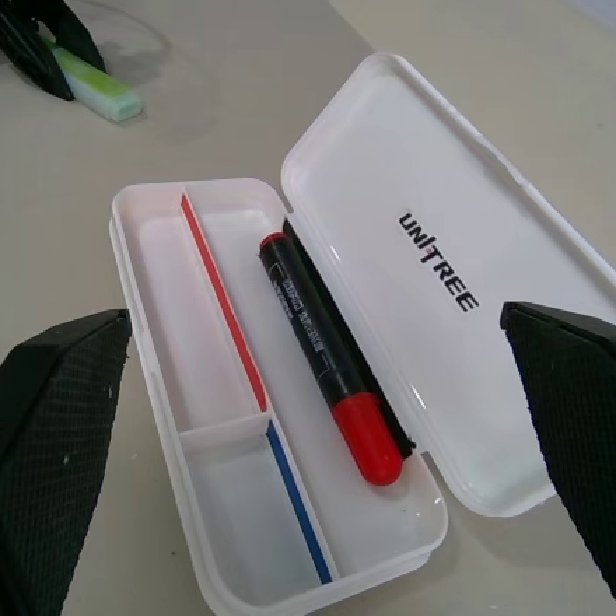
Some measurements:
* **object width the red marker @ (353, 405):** 16 millimetres
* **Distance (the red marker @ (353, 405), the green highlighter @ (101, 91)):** 248 millimetres
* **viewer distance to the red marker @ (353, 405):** 214 millimetres
